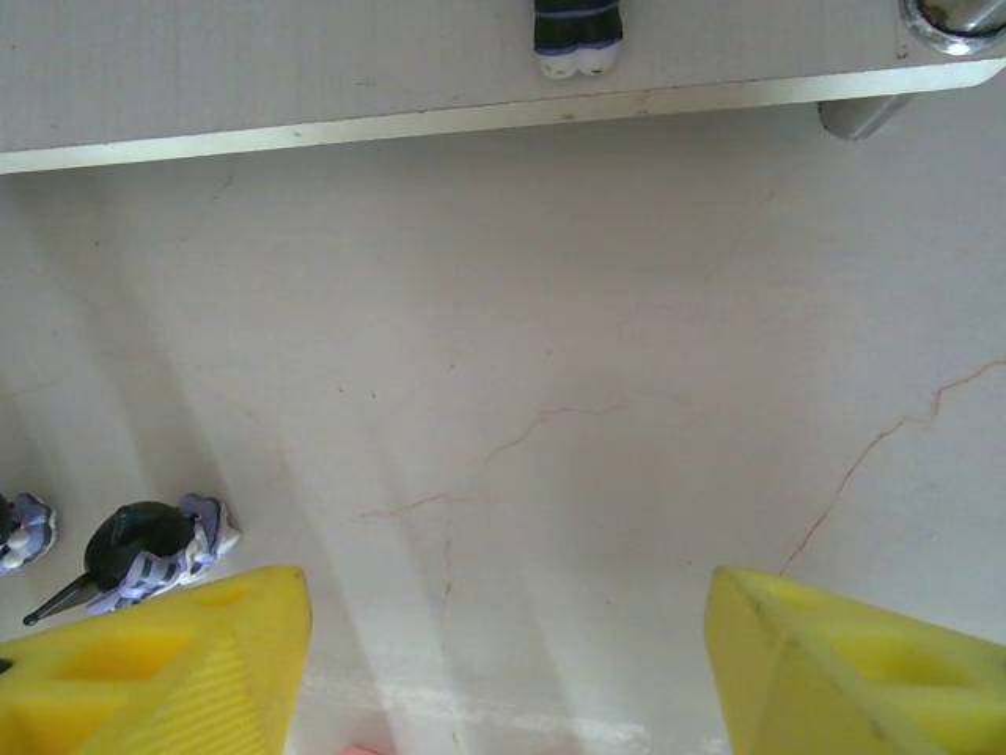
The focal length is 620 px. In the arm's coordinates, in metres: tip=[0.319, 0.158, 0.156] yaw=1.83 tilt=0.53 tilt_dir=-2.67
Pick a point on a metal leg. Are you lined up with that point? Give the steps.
Metal leg: at (954, 27)
Where the gripper would land: (553, 485)
Gap right in the picture ≈ 0.106 m
Gap up in the picture ≈ 0.126 m
Picture right, in the arm's axes = (cos(yaw), sin(yaw)) = (cos(1.83), sin(1.83)) = (-0.256, 0.967)
Picture up, in the arm's axes = (-sin(yaw), cos(yaw)) = (-0.967, -0.256)
Move = gap right × picture right + gap up × picture up = 0.106 × (-0.256, 0.967) + 0.126 × (-0.967, -0.256) = (-0.149, 0.070) m
Target = tip + move = (0.319, 0.158) + (-0.149, 0.070) = (0.170, 0.228) m
Length of the move = √((-0.149)² + 0.070²) = 0.165 m
Lined up (within 0.02 m)? 0.165 ≥ 0.02, so no
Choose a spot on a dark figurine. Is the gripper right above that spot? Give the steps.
Dark figurine: at (577, 32)
Where the gripper would land: (553, 485)
Gap right in the picture ≈ 0.010 m
Gap up in the picture ≈ 0.125 m
Picture right, in the arm's axes = (cos(yaw), sin(yaw)) = (cos(1.83), sin(1.83)) = (-0.256, 0.967)
Picture up, in the arm's axes = (-sin(yaw), cos(yaw)) = (-0.967, -0.256)
Move = gap right × picture right + gap up × picture up = 0.010 × (-0.256, 0.967) + 0.125 × (-0.967, -0.256) = (-0.123, -0.022) m
Target = tip + move = (0.319, 0.158) + (-0.123, -0.022) = (0.196, 0.136) m
Length of the move = √((-0.123)² + (-0.022)²) = 0.125 m
Lined up (within 0.02 m)? 0.125 ≥ 0.02, so no
